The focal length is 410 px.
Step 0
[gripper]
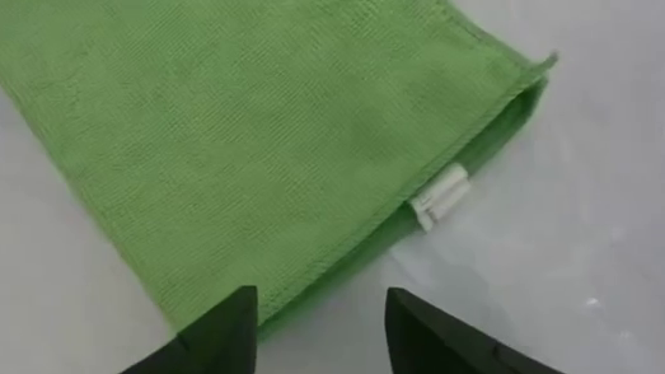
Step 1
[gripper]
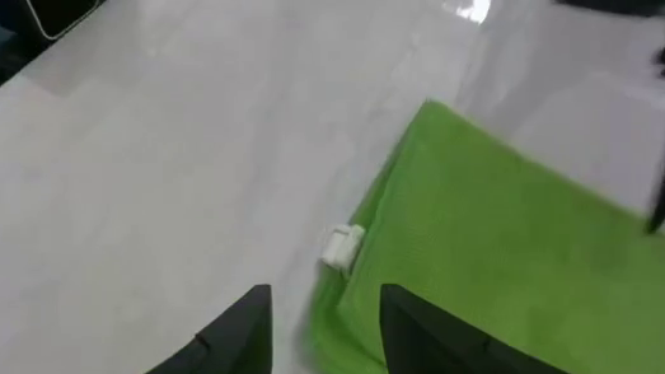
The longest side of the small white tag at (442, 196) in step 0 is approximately two centimetres.
